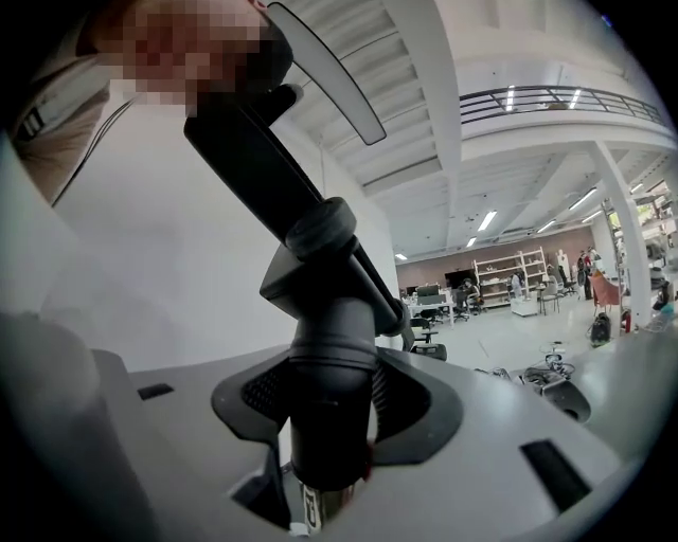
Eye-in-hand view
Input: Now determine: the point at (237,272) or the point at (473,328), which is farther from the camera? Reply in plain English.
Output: The point at (473,328), it's more distant.
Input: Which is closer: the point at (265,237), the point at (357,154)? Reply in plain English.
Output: Closer: the point at (265,237)
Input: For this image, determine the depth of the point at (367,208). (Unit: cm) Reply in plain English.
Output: I'd estimate 228 centimetres.
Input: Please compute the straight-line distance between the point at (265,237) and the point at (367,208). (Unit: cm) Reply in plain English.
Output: It comes to 185 centimetres.
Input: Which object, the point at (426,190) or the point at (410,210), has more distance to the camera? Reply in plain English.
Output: The point at (410,210) is further away.
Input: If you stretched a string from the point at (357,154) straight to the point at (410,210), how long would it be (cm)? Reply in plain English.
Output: About 195 centimetres, straight-line.
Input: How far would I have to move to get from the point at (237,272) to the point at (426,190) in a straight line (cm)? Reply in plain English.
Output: Close to 301 centimetres.
